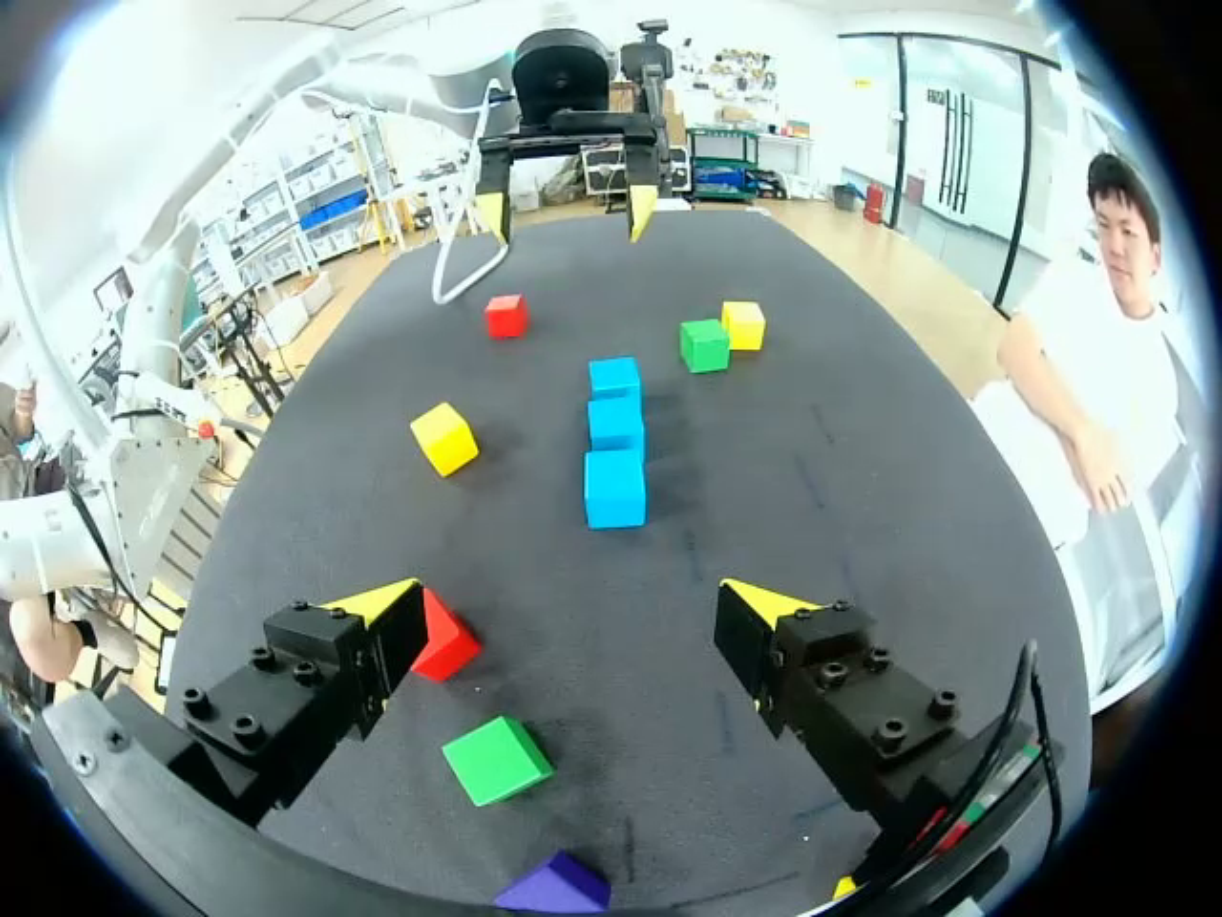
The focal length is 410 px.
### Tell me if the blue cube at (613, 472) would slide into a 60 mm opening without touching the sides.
yes

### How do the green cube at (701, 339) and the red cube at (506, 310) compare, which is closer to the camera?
Of the green cube at (701, 339) and the red cube at (506, 310), the lower depth value goes to the green cube.

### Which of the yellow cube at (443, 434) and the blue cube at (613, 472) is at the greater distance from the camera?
In terms of distance to the camera, between the yellow cube at (443, 434) and the blue cube at (613, 472) the larger belongs to the yellow cube.

